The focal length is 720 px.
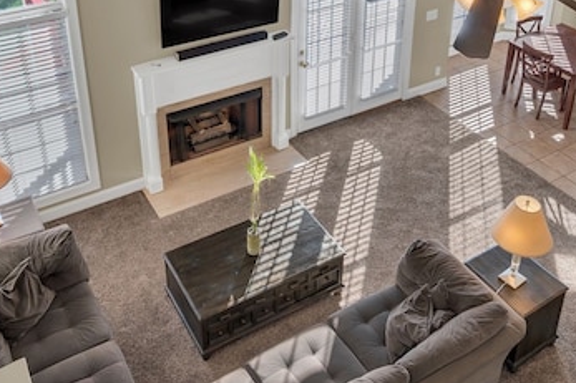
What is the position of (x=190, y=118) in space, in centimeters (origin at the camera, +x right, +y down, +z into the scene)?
(-93, -71, 702)

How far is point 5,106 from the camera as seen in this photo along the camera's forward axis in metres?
6.10

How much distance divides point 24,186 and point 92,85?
107 cm

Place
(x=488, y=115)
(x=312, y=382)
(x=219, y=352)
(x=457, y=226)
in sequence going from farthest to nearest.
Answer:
(x=488, y=115) > (x=457, y=226) > (x=219, y=352) > (x=312, y=382)

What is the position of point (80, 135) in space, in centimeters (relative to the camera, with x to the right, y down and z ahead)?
(-181, -51, 659)

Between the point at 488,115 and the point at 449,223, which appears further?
the point at 488,115

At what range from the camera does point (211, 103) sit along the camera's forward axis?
703cm

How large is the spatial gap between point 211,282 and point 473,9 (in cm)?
308

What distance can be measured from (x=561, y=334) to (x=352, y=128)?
3.46 metres

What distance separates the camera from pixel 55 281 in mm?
5286

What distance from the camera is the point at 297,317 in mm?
5705

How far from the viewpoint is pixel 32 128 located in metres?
6.33

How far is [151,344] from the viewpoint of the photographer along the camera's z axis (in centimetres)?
556

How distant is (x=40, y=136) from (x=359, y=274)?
2.95 metres

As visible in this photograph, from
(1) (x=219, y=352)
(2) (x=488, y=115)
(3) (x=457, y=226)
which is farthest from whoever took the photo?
(2) (x=488, y=115)

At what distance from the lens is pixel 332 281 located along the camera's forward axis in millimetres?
5813

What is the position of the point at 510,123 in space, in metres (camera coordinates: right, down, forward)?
(2.59, -0.79, 8.13)

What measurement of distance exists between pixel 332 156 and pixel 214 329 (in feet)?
9.16

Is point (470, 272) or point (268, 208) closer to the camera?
point (470, 272)

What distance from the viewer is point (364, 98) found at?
8.26 meters

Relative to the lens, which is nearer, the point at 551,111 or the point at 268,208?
the point at 268,208

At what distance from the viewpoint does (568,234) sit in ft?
21.1

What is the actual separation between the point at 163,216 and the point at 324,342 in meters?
2.53
